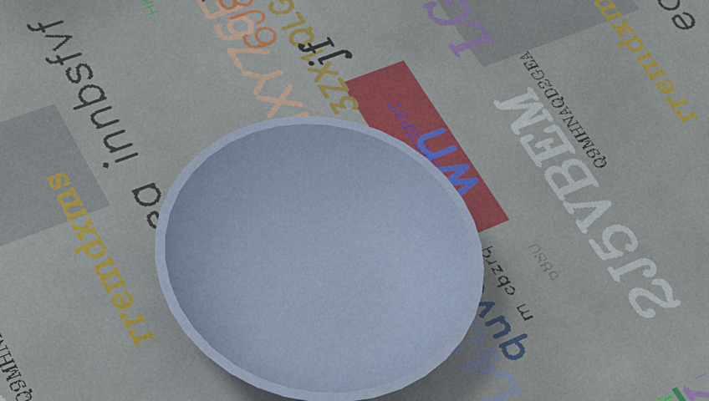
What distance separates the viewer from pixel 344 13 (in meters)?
0.604

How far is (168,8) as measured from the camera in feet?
1.949

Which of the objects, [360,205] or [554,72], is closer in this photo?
[360,205]

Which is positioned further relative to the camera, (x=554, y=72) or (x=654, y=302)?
(x=554, y=72)

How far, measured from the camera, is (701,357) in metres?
0.552

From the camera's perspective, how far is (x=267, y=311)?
0.533 m

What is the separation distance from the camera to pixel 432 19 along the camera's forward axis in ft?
1.998

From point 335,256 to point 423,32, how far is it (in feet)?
0.327

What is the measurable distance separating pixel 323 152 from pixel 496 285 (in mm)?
69

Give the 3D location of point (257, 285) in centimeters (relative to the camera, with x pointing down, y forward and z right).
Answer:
(2.6, 53.7, -3.0)

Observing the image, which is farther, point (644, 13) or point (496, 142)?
point (644, 13)

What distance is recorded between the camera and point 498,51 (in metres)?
0.606

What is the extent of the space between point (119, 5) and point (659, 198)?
0.629 ft

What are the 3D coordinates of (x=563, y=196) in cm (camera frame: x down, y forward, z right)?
(-0.1, 57.7, 6.9)

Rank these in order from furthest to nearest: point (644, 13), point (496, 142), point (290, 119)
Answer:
1. point (644, 13)
2. point (496, 142)
3. point (290, 119)

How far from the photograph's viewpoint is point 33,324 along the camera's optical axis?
0.523 meters

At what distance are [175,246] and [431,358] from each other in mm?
83

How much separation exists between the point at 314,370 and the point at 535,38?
0.158 m

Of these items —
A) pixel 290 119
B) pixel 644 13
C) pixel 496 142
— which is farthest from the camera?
pixel 644 13

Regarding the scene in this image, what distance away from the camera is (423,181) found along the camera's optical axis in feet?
1.788

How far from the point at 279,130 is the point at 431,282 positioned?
6.6 cm

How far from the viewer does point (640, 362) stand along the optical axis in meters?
0.548

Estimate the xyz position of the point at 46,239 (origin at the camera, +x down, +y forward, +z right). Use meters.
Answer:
(0.012, 0.539, -0.094)
